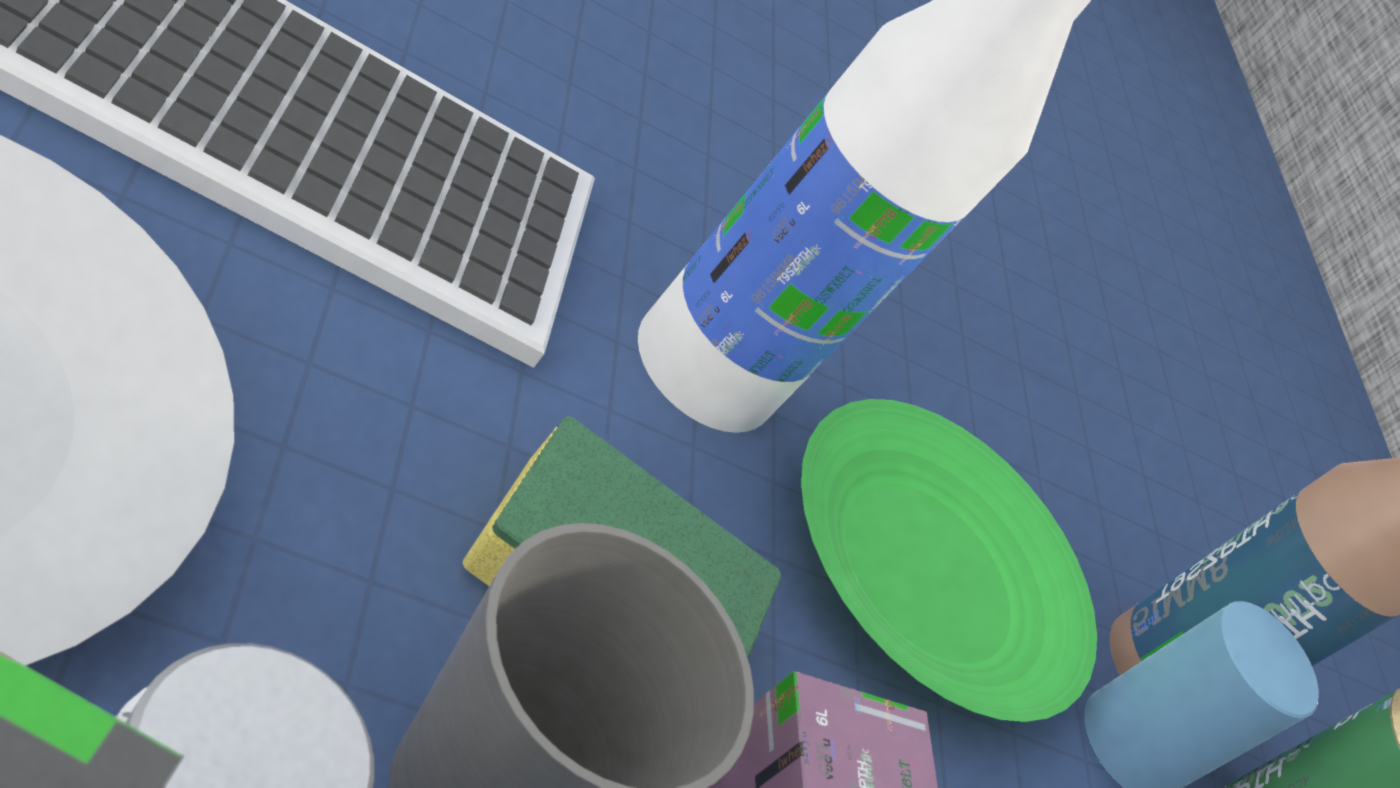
the plate seen at (949, 560) distance to camera (inches):
28
distance from camera to the cylinder seen at (1201, 700) (inches):
25
the surface at (1306, 330) camera distance (inches):
44
